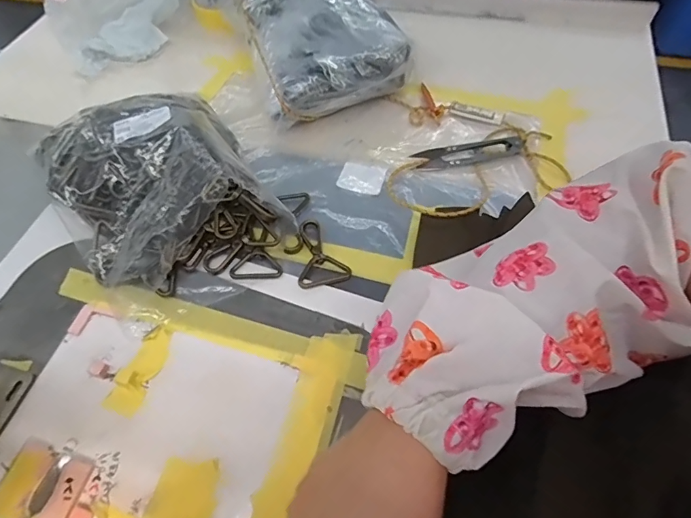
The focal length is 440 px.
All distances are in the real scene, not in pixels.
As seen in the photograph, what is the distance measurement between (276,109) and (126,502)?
34.5 cm

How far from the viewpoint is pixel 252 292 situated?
34.2 centimetres

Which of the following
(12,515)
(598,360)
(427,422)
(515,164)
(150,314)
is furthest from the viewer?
(515,164)

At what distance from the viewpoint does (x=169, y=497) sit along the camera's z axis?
0.266 metres

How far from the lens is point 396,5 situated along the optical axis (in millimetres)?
599

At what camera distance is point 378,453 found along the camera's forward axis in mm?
195

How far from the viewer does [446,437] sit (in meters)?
0.189

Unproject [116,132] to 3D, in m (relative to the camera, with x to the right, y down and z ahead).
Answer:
(-0.197, -0.109, 0.367)

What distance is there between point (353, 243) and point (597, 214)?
0.605 feet

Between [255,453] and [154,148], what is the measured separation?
0.252 meters

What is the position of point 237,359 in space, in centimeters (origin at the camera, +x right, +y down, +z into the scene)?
(-7.8, 7.3, 31.2)

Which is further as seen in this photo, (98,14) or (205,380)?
(98,14)

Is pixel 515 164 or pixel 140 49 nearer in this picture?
pixel 515 164

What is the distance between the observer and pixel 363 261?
0.361m

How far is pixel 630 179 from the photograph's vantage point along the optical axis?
24.6 centimetres

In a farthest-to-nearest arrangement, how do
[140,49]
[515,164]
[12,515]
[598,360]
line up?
1. [140,49]
2. [515,164]
3. [12,515]
4. [598,360]

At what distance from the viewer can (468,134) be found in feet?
1.496

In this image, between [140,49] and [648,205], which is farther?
[140,49]

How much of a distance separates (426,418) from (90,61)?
1.918ft

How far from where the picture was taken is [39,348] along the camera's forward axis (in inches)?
12.58

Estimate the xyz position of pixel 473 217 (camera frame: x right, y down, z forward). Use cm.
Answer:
(10.4, -3.4, 36.6)

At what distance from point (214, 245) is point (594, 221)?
0.270m

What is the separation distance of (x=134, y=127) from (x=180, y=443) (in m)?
0.258
